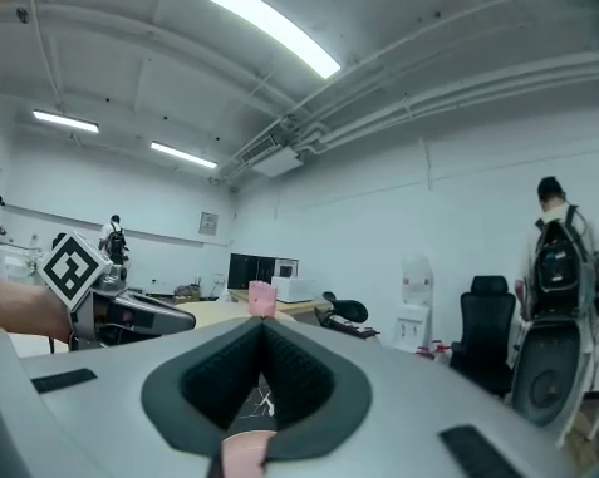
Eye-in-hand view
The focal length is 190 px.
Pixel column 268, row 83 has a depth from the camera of 193.9 cm.
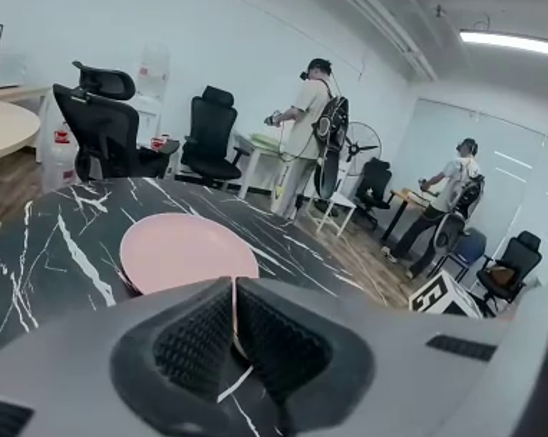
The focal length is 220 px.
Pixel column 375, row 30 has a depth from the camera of 241.9 cm.
